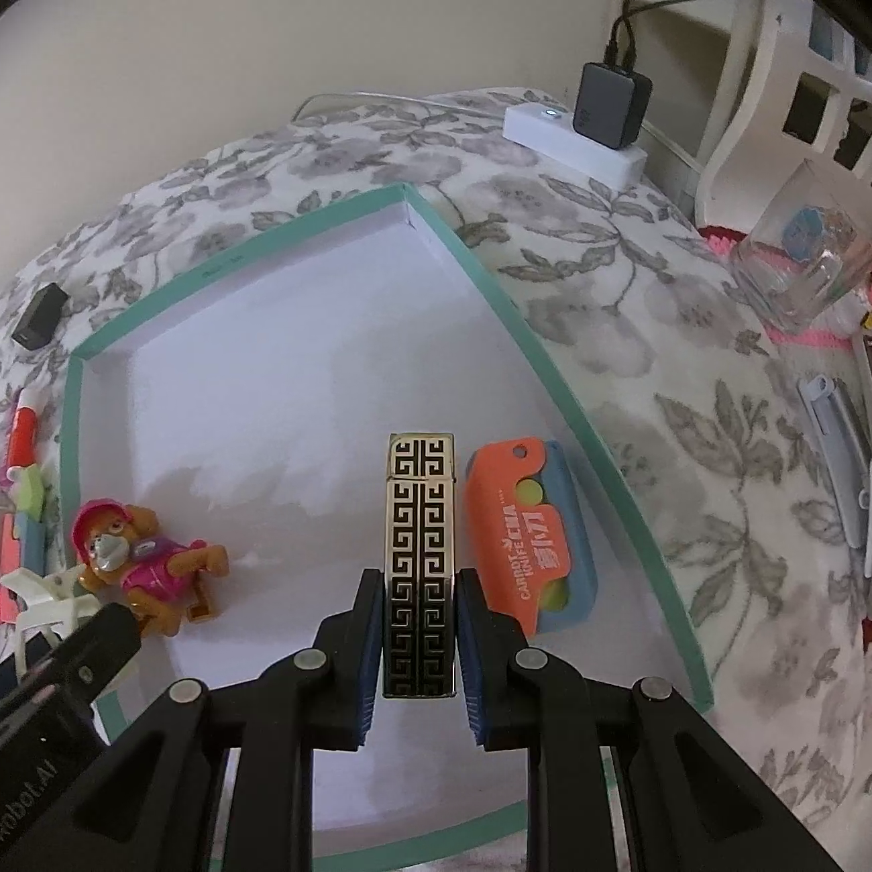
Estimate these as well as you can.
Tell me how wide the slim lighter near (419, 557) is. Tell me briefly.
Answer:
20 millimetres or so.
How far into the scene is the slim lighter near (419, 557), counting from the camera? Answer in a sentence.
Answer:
It's about 119 millimetres away.
